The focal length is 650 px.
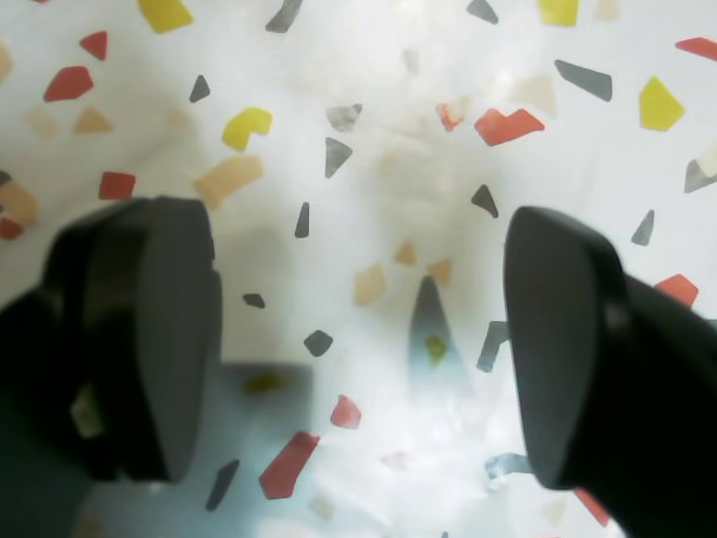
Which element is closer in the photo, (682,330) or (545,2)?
(682,330)

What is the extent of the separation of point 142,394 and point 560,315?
0.059m

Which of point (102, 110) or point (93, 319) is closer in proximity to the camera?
point (93, 319)

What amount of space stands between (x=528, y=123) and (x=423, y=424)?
0.083 meters

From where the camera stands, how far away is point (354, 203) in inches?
6.53

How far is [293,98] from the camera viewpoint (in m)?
0.162

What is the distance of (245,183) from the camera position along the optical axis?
0.163m

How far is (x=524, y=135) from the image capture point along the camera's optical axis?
6.58 inches

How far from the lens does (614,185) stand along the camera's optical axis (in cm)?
17.0

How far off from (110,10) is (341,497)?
13.6 centimetres

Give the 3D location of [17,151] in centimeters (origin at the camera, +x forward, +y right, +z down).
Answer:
(15.9, -8.4, -2.8)

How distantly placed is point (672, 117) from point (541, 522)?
0.113 metres

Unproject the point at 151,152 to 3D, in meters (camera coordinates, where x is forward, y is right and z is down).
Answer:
(0.161, -0.051, -0.028)

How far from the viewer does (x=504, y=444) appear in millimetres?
174

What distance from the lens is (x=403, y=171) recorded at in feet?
0.544

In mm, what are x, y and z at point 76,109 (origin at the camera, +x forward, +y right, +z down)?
(159, -69, -39)

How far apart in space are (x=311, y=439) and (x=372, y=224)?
0.193 feet

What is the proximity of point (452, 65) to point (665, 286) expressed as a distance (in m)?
0.081

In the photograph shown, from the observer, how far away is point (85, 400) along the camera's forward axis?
3.38 inches

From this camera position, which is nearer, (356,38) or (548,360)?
(548,360)

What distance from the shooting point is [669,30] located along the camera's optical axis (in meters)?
0.167
